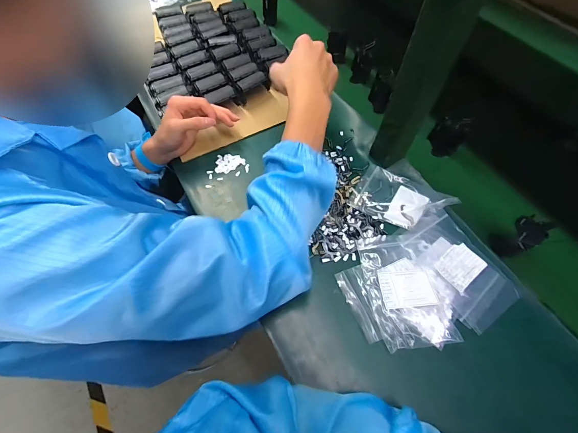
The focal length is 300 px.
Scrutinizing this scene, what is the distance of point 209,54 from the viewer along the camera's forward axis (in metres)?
0.632

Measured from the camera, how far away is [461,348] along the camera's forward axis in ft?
1.280

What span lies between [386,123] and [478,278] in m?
0.259

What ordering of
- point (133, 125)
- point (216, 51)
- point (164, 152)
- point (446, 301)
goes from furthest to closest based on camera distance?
point (133, 125) > point (216, 51) > point (164, 152) > point (446, 301)

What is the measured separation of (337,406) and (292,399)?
0.046m

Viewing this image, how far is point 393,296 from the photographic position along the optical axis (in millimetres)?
407

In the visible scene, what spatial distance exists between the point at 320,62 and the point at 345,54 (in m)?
0.346

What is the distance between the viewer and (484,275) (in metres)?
0.431

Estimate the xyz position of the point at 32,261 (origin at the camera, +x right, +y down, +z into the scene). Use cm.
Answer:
(-18.1, 3.1, 20.9)

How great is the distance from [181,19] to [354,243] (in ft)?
2.170

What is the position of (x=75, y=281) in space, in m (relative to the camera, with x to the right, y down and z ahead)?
(-0.163, 0.049, 0.227)

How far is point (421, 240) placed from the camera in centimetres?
45.8

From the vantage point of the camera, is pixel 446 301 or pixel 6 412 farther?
pixel 6 412

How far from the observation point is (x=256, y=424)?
0.901 ft

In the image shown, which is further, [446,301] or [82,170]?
[446,301]

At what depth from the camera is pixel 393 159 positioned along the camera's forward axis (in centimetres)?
49.2

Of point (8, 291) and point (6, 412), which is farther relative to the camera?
point (6, 412)

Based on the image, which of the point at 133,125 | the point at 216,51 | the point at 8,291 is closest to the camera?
the point at 8,291

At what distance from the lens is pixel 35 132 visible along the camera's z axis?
0.945 feet

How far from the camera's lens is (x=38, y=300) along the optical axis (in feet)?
0.704

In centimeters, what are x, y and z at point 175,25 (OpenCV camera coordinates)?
(-26.4, -44.7, 68.1)

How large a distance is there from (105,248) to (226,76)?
473 mm
